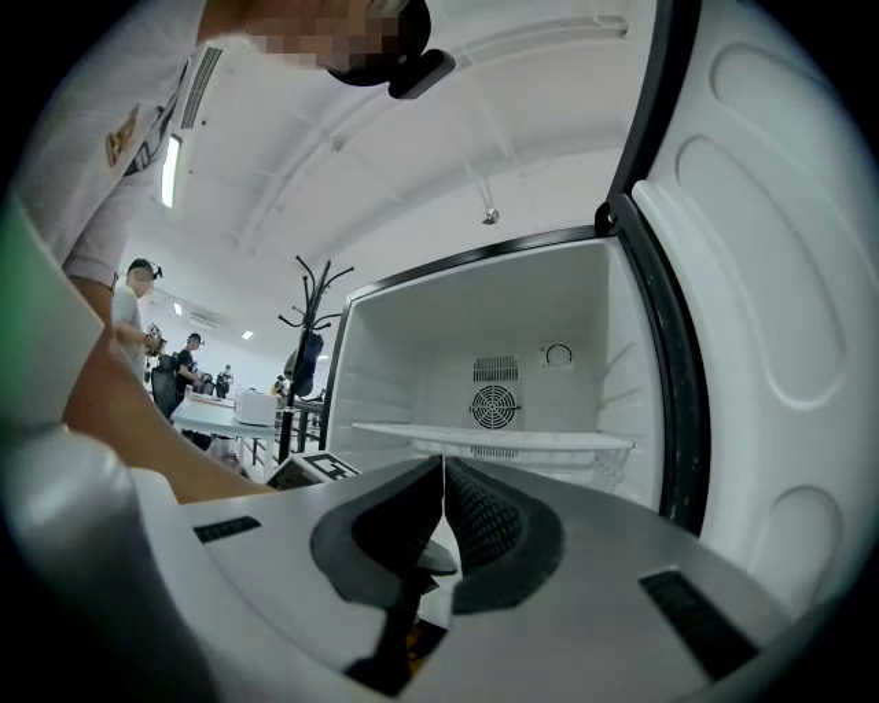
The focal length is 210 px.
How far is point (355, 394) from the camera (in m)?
0.34
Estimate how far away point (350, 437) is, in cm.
32.2
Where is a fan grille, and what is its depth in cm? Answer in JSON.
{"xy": [495, 407], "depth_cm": 39.1}
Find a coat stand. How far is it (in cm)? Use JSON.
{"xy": [313, 309], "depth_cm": 101.2}
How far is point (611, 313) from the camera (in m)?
0.21
